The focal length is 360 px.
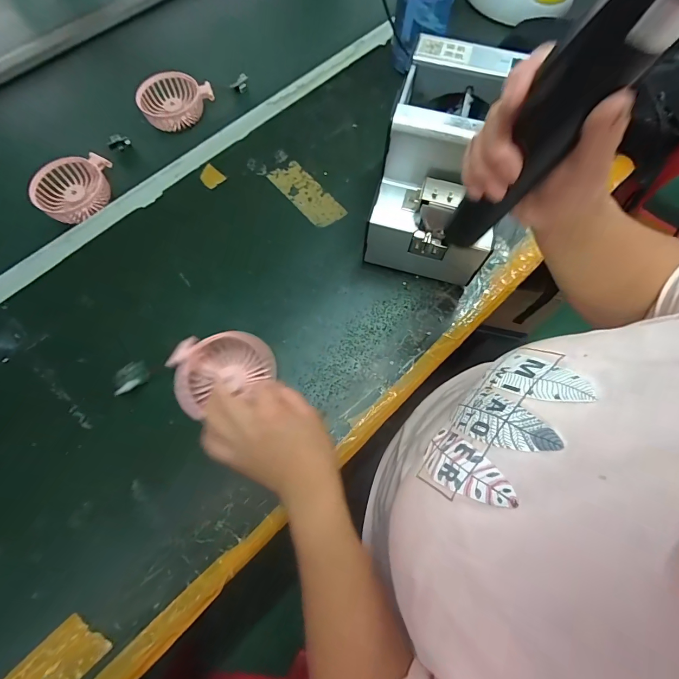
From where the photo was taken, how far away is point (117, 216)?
1.474 feet

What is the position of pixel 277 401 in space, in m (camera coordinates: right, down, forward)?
(-0.056, 0.056, 0.327)

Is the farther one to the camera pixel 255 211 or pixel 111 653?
pixel 255 211

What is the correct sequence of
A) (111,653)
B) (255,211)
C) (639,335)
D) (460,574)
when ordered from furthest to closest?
1. (255,211)
2. (111,653)
3. (639,335)
4. (460,574)

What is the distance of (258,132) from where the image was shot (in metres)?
0.493

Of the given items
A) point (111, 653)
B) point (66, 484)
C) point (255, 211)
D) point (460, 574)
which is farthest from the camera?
point (255, 211)

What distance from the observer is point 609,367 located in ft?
0.792

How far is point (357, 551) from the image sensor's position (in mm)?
313

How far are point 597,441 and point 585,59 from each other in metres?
0.209

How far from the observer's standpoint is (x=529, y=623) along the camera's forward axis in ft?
0.598

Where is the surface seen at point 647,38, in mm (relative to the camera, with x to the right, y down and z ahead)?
(134, -131, 156)

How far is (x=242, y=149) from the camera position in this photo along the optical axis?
0.481 m

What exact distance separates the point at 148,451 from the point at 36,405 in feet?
0.428

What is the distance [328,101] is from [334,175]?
132 millimetres

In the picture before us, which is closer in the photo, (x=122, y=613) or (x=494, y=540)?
(x=494, y=540)

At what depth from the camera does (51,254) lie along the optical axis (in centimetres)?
43.3

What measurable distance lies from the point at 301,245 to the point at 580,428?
33.4 centimetres

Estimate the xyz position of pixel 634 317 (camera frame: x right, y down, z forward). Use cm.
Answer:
(27.0, -2.0, 32.8)

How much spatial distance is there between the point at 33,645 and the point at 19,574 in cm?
5.9

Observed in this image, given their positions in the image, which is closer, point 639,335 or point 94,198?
point 639,335

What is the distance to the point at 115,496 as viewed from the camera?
0.347 m

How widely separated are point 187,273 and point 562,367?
1.283 feet

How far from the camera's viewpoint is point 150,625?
312 millimetres
